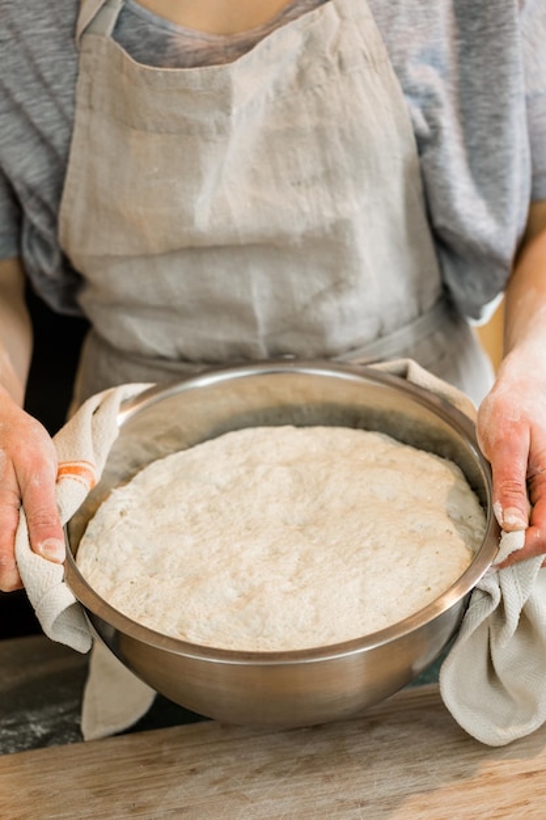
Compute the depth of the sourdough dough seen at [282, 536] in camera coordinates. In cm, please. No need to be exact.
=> 105
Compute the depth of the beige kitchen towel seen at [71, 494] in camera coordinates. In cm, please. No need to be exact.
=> 103
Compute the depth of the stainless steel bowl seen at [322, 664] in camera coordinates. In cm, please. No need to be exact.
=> 90
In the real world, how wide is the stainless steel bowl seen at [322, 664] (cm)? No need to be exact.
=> 26
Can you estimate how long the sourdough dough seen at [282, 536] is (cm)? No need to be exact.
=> 28
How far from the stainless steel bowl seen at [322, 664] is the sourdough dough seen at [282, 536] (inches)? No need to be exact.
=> 6
